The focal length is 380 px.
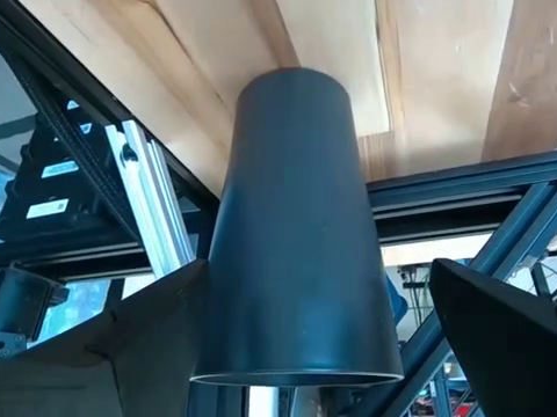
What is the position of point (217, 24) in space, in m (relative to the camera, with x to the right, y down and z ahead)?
(-0.024, -0.073, 0.151)

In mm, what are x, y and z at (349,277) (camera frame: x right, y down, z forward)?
(21, 20, 111)

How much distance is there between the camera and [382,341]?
10.6cm

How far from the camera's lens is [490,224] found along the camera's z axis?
252 mm

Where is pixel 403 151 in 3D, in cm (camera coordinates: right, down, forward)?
(7.6, -3.5, 22.6)

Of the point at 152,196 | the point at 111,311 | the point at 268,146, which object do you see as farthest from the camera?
the point at 152,196

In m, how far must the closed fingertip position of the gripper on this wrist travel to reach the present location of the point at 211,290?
0.04

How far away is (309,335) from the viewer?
3.89 inches

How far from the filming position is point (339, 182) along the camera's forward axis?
0.13 meters

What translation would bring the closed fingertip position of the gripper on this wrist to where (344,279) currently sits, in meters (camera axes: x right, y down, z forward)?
(0.005, 0.002, 0.001)

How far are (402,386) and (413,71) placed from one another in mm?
162

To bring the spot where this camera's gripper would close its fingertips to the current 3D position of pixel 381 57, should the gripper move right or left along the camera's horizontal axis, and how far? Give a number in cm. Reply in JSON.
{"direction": "right", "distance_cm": 3.1}

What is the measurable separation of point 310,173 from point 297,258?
0.03m

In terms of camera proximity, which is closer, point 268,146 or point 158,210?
point 268,146

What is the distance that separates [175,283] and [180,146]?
0.15 metres

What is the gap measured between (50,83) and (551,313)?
19.9cm

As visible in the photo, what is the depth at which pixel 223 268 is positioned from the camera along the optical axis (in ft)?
0.39

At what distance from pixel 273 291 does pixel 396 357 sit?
41 mm

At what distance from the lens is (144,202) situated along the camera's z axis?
214mm

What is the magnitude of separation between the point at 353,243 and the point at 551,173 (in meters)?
0.17

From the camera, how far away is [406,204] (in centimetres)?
24.5

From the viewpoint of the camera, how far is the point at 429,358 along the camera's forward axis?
19.9cm

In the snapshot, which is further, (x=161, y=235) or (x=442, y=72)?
(x=161, y=235)

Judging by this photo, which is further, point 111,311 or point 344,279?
point 344,279

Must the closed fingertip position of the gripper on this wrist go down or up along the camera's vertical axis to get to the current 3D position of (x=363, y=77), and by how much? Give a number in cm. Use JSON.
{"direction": "up", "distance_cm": 8.0}

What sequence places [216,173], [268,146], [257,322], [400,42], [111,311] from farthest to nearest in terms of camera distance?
[216,173]
[400,42]
[268,146]
[257,322]
[111,311]

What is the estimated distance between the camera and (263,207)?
0.404 ft
